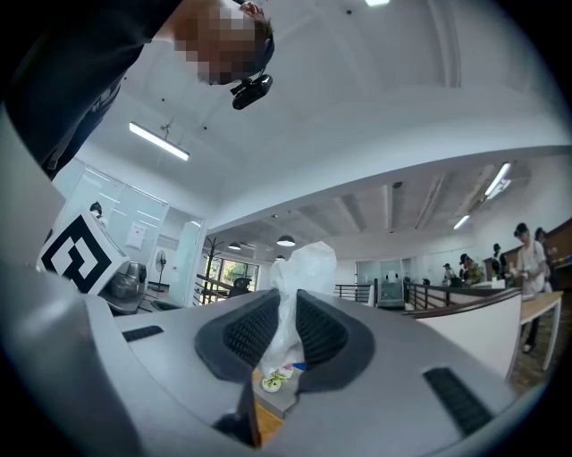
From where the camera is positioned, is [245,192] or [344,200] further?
[344,200]

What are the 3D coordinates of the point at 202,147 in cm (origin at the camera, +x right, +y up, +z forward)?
(-201.8, 187.1, 262.9)

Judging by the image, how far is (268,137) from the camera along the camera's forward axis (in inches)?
97.86

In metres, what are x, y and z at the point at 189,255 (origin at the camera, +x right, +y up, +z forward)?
(-2.381, -0.716, 2.844)

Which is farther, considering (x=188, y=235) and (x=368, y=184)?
(x=188, y=235)

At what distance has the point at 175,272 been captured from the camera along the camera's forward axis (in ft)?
9.44

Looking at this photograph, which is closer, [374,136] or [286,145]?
[374,136]

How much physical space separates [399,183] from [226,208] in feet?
11.72

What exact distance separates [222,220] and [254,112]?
226.0 cm

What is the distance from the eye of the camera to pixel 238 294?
5.135ft

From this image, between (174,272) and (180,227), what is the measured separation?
1.33 meters

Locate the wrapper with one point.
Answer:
(299,268)

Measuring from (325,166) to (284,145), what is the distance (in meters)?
1.21

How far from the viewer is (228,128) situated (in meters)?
2.27

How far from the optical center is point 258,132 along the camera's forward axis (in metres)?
2.40

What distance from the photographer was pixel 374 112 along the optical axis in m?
1.28

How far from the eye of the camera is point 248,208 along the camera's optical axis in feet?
7.44

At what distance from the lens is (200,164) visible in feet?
9.96
